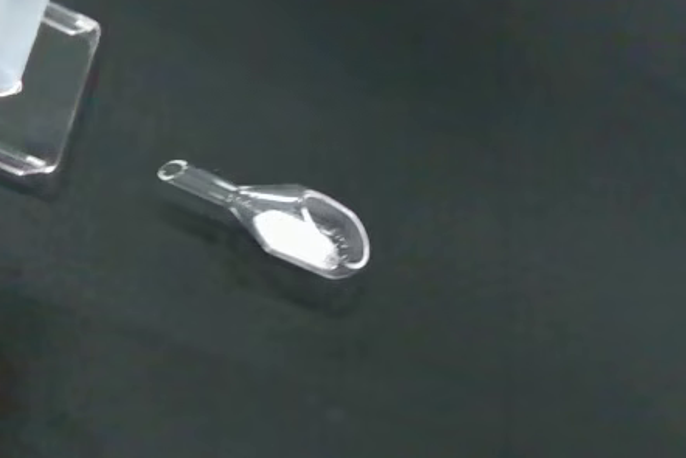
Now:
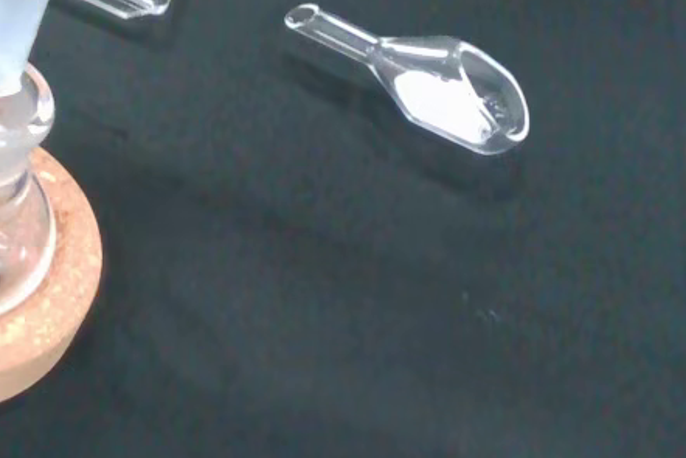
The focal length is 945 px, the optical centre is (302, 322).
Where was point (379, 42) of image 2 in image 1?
[238, 190]
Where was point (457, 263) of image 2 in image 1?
[307, 369]
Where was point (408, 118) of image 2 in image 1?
[266, 250]
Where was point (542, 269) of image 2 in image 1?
[382, 371]
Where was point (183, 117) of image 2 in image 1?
[70, 256]
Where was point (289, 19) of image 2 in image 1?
[162, 172]
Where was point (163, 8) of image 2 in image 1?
[53, 167]
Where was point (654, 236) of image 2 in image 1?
[481, 339]
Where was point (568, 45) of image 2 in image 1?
[409, 178]
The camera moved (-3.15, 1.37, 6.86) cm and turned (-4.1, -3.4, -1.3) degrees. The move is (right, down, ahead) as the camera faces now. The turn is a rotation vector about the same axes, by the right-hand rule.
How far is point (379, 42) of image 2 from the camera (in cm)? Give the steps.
Match in image 1: (238, 190)
Lens distortion: small
With the camera's turn undone = (238, 190) rotated by (4.1, 3.4, 1.3) degrees = (298, 120)
Disparity in x = 298 − 379 = -81 px
Pixels from centre = 298 − 302 = -4 px
Depth = (focal length × move right − pixels from centre × move ahead) ÷ disparity = (945 × (-3.15) − (-4) × 6.86) ÷ (-81) = (-2976.75 − (-27.44)) ÷ (-81) = -2949.31 ÷ (-81) = 36.4 cm
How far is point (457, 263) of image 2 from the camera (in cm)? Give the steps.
Match in image 1: (307, 369)
Lens distortion: small
With the camera's turn undone = (307, 369) rotated by (4.1, 3.4, 1.3) degrees = (363, 302)
Disparity in x = 363 − 457 = -94 px
Pixels from centre = 363 − 302 = 61 px
Depth = (focal length × move right − pixels from centre × move ahead) ÷ disparity = (945 × (-3.15) − 61 × 6.86) ÷ (-94) = (-2976.75 − 418.46) ÷ (-94) = -3395.21 ÷ (-94) = 36.1 cm
